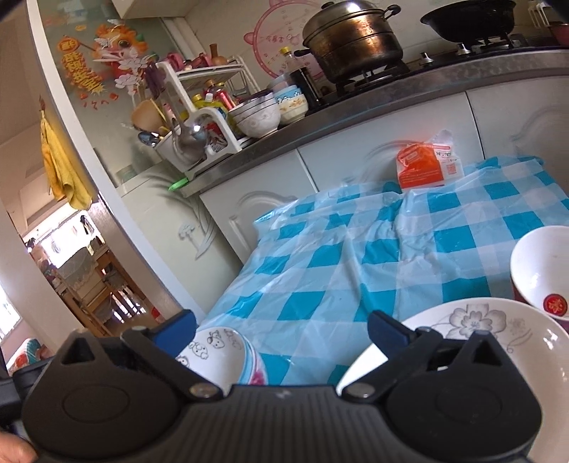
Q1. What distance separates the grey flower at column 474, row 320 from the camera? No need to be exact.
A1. 15 cm, roughly.

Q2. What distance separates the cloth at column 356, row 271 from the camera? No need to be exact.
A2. 32 cm, roughly.

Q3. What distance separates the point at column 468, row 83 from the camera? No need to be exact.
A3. 31 cm, roughly.

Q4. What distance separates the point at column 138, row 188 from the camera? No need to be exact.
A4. 71 cm, roughly.

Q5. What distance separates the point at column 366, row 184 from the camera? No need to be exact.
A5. 53 cm, roughly.

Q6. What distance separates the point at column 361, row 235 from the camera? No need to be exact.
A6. 39 cm, roughly.

